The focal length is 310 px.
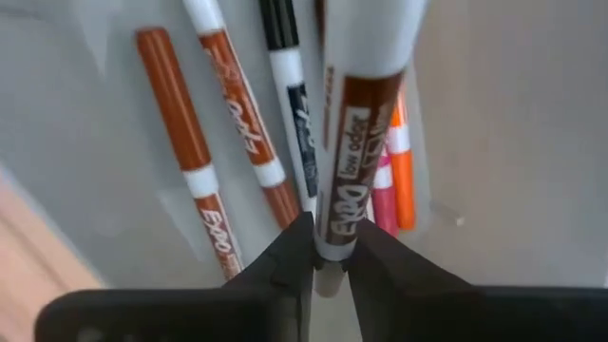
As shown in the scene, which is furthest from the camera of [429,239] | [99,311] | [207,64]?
[429,239]

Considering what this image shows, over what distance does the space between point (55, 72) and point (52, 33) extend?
0.012 metres

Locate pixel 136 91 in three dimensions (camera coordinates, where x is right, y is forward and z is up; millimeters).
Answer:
(-59, 109, 29)

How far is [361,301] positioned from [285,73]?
0.077m

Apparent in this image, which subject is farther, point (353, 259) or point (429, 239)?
point (429, 239)

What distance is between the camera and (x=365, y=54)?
4.3cm

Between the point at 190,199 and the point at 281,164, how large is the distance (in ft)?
0.132

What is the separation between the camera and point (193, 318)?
35mm

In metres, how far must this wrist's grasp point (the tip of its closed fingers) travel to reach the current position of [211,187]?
0.047

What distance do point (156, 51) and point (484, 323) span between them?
106 mm

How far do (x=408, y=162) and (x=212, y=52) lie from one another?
0.322 ft

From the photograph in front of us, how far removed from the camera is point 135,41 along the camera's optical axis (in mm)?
96

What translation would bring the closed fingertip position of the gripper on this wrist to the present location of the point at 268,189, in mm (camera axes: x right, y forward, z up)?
(-23, 13, 12)

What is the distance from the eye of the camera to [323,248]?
83mm

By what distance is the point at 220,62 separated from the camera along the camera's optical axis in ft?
0.330

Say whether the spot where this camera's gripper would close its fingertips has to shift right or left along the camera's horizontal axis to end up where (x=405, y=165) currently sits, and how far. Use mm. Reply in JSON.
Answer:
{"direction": "right", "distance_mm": 39}

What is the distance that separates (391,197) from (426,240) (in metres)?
0.037

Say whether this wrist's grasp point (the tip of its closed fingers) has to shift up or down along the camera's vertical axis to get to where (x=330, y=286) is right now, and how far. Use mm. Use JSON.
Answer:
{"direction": "down", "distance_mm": 18}

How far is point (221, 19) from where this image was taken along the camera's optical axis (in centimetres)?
9.9

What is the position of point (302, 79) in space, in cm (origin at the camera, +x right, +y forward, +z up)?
(0.1, 11.1, 3.4)

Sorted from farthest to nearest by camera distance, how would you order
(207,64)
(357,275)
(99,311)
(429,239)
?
(429,239)
(207,64)
(357,275)
(99,311)

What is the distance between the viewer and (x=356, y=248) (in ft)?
0.279

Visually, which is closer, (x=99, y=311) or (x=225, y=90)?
(x=99, y=311)

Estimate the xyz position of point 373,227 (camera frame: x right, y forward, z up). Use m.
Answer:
(0.021, 0.090, -0.016)

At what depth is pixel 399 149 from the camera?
0.467 ft

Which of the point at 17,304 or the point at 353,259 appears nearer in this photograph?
the point at 353,259

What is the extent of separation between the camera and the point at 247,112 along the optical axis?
108 millimetres
